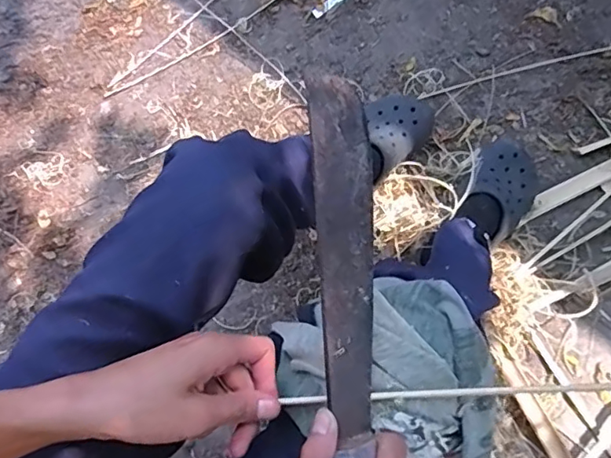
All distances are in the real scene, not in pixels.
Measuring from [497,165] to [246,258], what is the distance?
60.0cm

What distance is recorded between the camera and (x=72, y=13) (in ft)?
3.470

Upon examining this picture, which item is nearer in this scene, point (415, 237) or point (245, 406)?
point (245, 406)

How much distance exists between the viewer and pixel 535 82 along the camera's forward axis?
1076mm

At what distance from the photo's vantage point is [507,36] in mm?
1110

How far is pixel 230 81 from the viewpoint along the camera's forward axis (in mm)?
1053

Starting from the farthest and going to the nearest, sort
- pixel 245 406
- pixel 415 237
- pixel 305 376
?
pixel 415 237 > pixel 305 376 > pixel 245 406

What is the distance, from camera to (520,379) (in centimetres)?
84.7

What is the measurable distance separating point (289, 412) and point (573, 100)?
92.1cm

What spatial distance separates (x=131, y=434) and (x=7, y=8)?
3.325ft

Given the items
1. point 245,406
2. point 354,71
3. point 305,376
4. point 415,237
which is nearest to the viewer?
point 245,406

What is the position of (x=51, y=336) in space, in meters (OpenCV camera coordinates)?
(-0.211, 0.089, 0.439)

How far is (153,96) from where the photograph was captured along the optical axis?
1.035m

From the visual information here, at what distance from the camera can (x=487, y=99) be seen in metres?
1.057

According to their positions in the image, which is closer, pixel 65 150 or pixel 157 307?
pixel 157 307

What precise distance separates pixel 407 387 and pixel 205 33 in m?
0.906

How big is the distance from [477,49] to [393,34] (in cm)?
17.3

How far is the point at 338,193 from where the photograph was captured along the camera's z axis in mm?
381

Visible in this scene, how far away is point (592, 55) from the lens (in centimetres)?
109.7

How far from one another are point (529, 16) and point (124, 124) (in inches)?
33.57

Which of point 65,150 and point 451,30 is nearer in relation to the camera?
point 65,150

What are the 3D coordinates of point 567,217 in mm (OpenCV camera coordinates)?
(462, -22, 977)

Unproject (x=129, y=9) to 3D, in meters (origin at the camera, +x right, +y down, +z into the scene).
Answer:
(-0.367, -0.457, 1.087)
